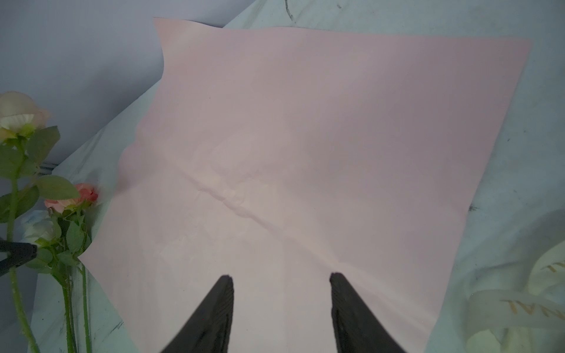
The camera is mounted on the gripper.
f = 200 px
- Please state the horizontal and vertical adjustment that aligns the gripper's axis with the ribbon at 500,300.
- right by 0.172 m, down by 0.064 m
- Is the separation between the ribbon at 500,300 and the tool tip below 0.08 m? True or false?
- false
